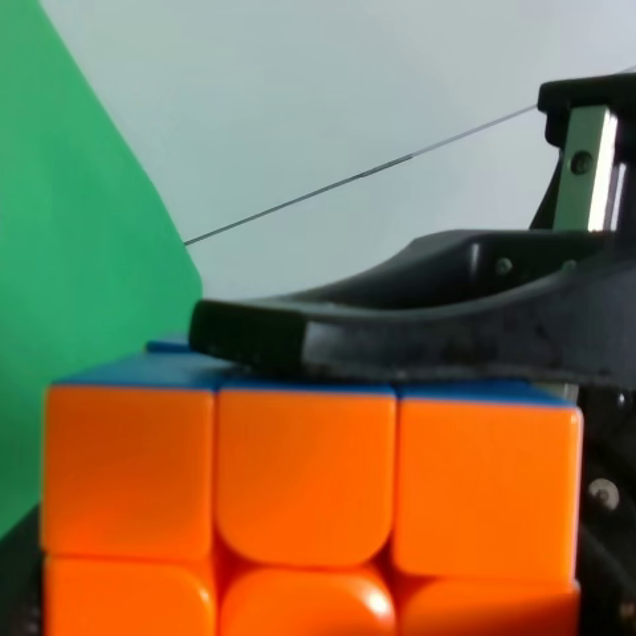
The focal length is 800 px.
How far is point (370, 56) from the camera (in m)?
0.65
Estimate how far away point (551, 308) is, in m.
0.10
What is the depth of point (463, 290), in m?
0.14
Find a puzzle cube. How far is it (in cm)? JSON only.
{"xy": [302, 509], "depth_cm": 7.7}
